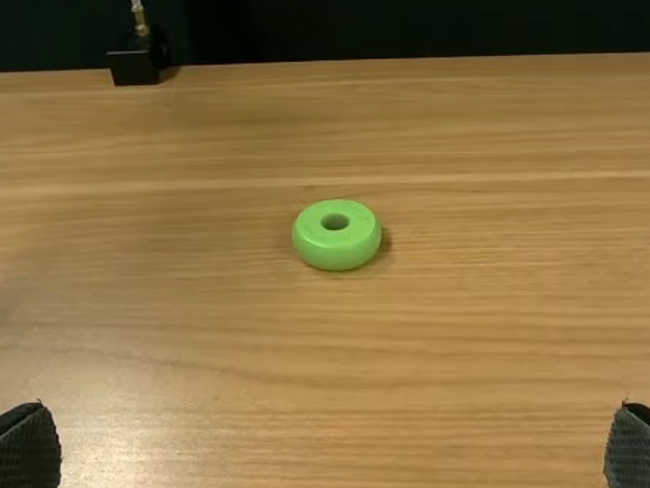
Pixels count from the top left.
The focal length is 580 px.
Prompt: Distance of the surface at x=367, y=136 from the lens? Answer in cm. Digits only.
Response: 47

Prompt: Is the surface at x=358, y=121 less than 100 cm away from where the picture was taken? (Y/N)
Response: Y.

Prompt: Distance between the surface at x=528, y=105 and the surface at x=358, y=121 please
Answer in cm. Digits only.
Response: 15

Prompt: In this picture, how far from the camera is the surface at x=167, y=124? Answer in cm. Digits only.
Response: 50

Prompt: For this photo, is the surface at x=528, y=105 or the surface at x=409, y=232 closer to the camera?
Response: surface at x=409, y=232

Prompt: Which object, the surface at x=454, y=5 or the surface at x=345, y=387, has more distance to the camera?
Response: surface at x=454, y=5

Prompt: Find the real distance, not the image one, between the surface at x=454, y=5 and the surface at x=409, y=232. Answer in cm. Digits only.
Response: 43

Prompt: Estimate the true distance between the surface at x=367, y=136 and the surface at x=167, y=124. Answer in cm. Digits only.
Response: 18

